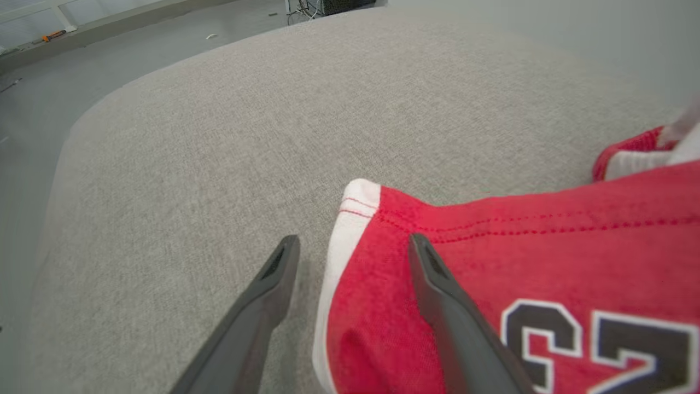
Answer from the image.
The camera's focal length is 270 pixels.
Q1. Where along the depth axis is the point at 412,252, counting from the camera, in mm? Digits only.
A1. 91

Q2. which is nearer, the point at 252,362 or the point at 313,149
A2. point at 252,362

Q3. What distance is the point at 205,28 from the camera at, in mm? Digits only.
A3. 1785

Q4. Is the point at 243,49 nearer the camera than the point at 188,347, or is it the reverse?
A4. point at 188,347

